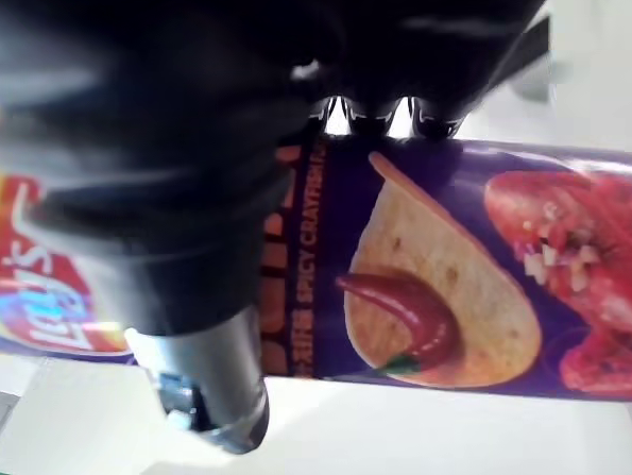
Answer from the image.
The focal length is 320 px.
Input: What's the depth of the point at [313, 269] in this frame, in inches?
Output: 3in
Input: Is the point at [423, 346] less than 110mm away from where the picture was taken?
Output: Yes
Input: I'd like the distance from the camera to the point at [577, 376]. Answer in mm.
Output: 81mm
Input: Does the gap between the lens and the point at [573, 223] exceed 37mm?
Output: Yes
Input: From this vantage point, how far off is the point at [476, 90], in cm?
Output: 7cm
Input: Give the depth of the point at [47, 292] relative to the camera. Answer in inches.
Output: 3in
